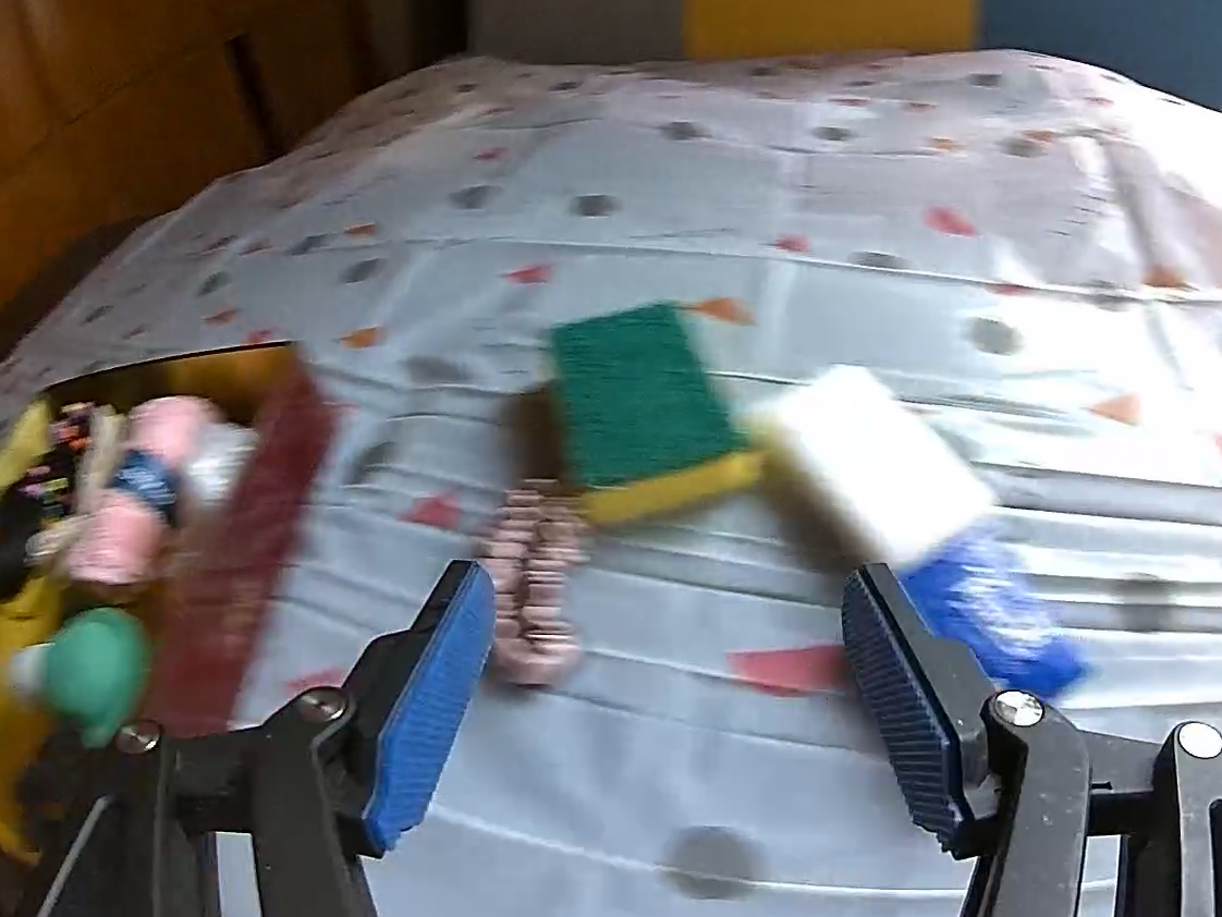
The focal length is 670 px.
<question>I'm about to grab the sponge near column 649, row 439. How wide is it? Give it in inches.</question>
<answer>Approx. 2.5 in.</answer>
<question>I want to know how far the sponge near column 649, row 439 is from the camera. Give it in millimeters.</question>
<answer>Approx. 265 mm.</answer>
